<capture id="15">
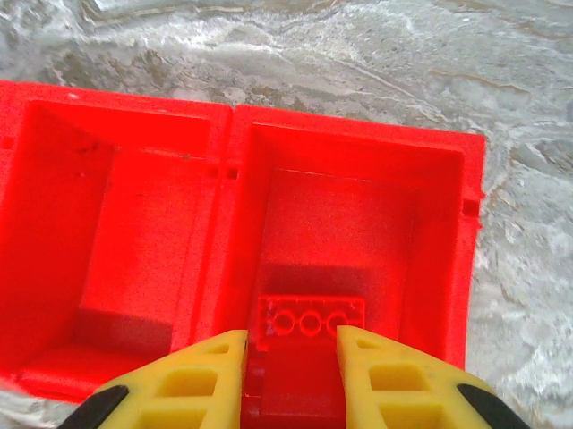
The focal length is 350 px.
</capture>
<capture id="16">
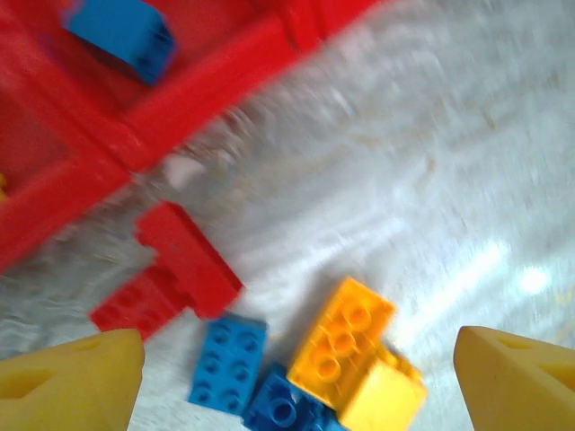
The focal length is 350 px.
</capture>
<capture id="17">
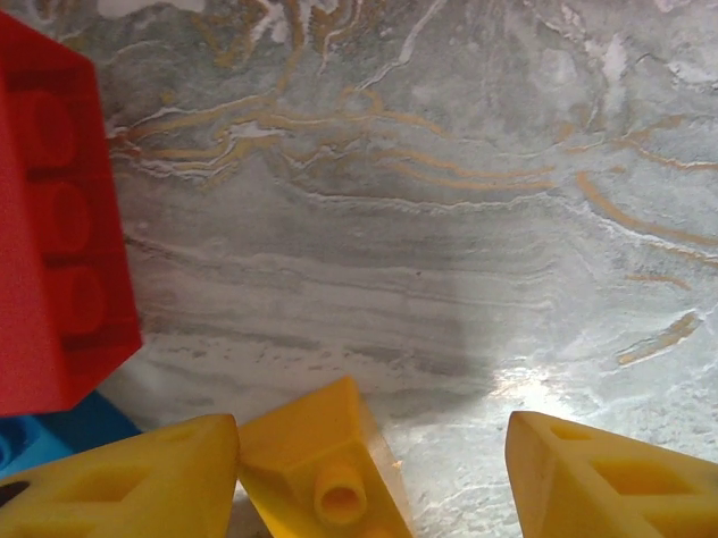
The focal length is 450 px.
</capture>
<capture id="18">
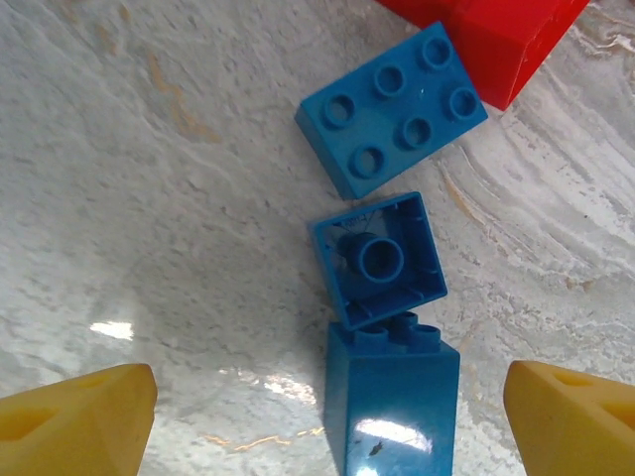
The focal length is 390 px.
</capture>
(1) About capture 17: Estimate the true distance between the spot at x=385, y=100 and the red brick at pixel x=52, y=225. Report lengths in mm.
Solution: 70mm
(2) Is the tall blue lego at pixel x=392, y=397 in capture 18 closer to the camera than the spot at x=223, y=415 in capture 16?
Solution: yes
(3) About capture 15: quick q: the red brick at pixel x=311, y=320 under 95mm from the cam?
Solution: no
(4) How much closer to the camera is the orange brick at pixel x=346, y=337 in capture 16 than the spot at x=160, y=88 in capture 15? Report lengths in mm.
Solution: 73mm
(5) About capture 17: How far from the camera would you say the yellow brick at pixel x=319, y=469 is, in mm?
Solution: 85mm
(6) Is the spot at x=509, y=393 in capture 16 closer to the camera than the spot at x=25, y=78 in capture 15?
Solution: yes
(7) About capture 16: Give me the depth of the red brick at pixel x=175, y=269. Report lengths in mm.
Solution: 177mm
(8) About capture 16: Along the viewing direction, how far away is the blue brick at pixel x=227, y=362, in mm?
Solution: 189mm
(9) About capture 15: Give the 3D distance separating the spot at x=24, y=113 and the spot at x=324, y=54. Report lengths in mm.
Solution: 191mm
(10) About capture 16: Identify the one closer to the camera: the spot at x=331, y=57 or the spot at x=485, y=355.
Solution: the spot at x=485, y=355
